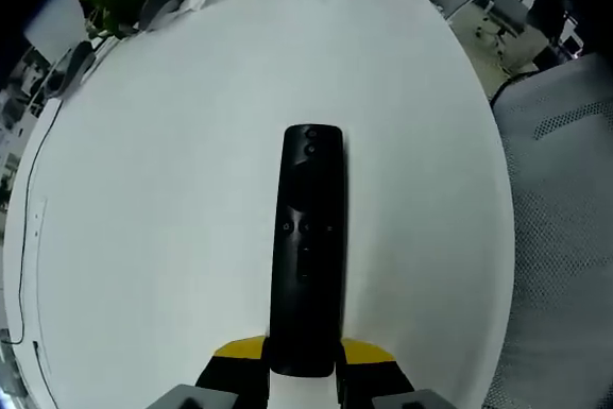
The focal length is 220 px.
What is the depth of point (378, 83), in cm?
15.1
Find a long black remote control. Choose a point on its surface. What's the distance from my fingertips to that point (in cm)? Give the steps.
Where the fingertips would meet: at (301, 312), depth ≈ 12.4 cm
Long black remote control: at (309, 245), depth ≈ 10.8 cm
Ahead = object depth - fingertip depth = 10.8 - 12.4 = -1.6 cm
Right of the fingertips ≈ 0.5 cm
Down from the fingertips ≈ -4.1 cm
Straight-line distance = √(ahead² + right² + down²) = √((-1.6)² + 0.5² + (-4.1)²) = 4.4 cm
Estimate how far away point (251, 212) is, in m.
0.14
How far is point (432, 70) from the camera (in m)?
0.15
